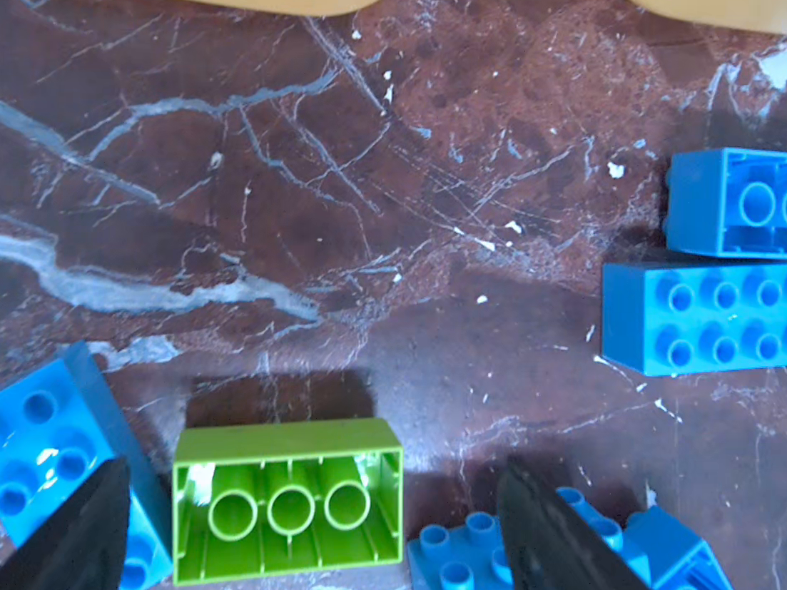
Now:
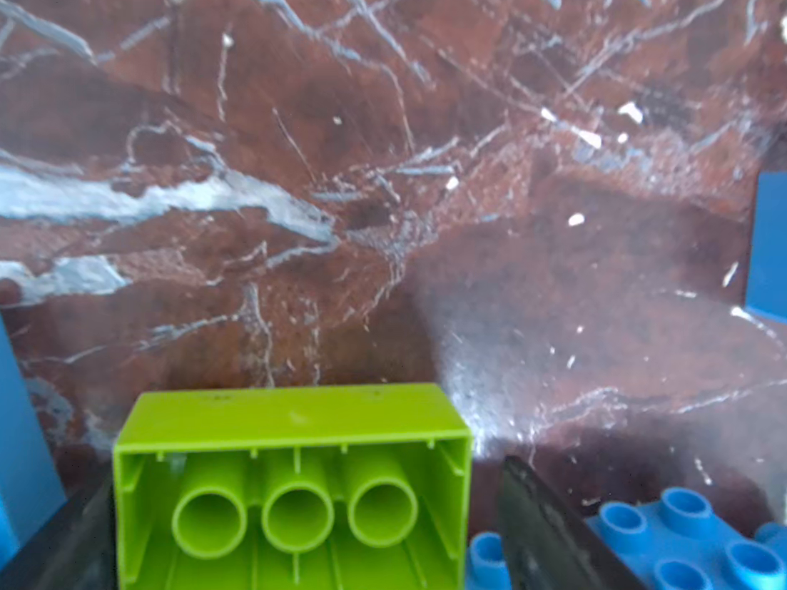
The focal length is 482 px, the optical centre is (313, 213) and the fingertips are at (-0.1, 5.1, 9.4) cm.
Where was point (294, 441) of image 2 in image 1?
[288, 456]
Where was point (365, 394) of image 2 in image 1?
[336, 423]
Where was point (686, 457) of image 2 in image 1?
[571, 465]
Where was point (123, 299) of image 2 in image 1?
[176, 365]
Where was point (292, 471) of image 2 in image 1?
[287, 477]
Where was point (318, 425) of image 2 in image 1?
[303, 445]
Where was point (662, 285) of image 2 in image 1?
[544, 342]
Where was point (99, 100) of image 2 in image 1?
[163, 232]
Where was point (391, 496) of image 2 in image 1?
[352, 494]
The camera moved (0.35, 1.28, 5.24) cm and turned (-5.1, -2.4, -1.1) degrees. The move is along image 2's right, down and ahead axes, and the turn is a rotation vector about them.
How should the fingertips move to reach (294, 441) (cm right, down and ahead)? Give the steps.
Match in image 1: (288, 456)
Lens distortion: small, but non-square pixels can throw off triangulation
Estimated depth ≈ 8.3 cm
Right of the camera ≈ -0.3 cm
Down from the camera ≈ 3.7 cm
Offset = (right, down, depth) - fingertips = (-0.3, 3.7, 8.3) - (-0.1, 5.1, 9.4) = (-0.2, -1.4, -1.1) cm
Is that point where the fingertips would close? maybe
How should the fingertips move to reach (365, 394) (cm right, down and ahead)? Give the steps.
Match in image 1: (336, 423)
Lens distortion: small, but non-square pixels can throw off triangulation
Estimated depth ≈ 9.8 cm
Right of the camera ≈ 1.1 cm
Down from the camera ≈ 3.4 cm
Offset = (right, down, depth) - fingertips = (1.1, 3.4, 9.8) - (-0.1, 5.1, 9.4) = (1.2, -1.7, 0.4) cm
Is that point where the fingertips would close? maybe
